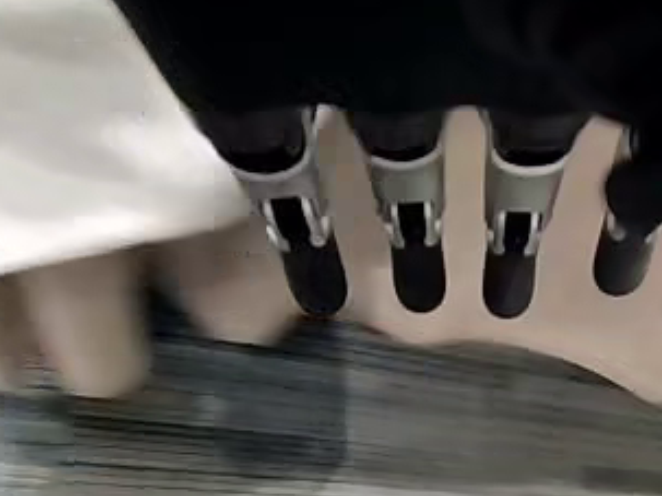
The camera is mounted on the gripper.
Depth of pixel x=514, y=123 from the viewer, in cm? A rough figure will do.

Around 12 centimeters.

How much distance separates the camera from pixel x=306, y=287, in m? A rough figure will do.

Around 0.18 meters.

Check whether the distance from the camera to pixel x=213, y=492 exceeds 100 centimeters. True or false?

False.

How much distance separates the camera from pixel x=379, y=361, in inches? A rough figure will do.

Around 27 inches.

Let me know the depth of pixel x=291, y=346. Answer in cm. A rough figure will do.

Around 67 centimeters.

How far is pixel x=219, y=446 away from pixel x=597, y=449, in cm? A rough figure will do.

Around 43 centimeters.

